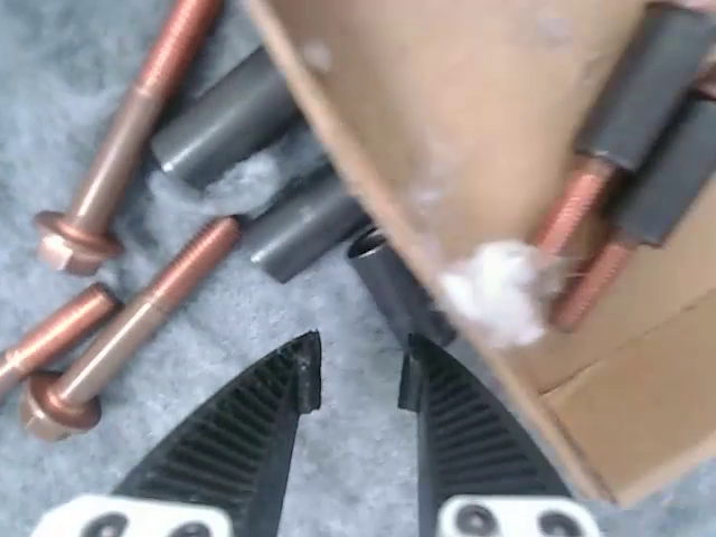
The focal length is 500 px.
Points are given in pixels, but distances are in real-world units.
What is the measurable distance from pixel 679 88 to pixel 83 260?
15.7cm

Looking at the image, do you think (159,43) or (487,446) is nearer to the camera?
(487,446)

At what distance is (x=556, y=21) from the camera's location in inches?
5.30

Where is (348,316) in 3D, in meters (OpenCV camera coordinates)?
(-0.006, 0.014, 0.147)

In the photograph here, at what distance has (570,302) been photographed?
15.0 centimetres

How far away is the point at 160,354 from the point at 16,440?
5.2 cm

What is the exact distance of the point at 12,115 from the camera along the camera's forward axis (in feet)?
0.412

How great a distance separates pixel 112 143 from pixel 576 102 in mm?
123

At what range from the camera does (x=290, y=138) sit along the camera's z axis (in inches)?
5.33

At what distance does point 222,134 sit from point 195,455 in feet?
0.241

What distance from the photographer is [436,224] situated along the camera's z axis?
0.478 ft

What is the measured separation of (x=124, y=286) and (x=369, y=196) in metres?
0.081

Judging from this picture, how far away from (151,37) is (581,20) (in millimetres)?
112

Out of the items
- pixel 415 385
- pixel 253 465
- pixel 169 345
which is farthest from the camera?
pixel 169 345

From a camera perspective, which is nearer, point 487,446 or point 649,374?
point 487,446

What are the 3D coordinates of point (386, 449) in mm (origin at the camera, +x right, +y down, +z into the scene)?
(6, 57, 161)

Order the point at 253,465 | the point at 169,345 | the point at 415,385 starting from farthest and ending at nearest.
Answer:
the point at 169,345, the point at 415,385, the point at 253,465

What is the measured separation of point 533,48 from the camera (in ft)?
0.446

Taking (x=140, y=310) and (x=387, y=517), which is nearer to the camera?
(x=140, y=310)

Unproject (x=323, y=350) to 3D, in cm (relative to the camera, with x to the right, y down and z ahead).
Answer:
(-1.3, 2.4, 14.9)

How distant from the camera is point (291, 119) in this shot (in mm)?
129

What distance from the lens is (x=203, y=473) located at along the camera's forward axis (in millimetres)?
85

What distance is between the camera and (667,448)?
0.132 m
